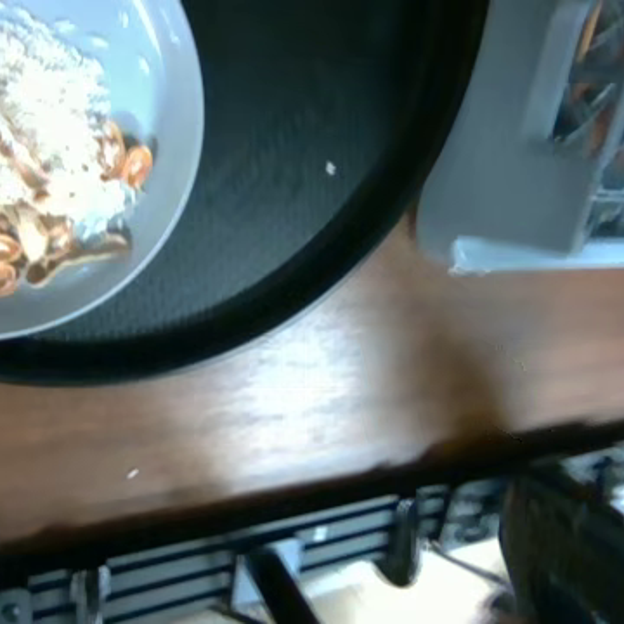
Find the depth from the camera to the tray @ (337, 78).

28.7 cm

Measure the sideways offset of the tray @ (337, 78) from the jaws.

right: 4.4 cm

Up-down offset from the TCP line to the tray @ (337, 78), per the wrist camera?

up: 5.3 cm

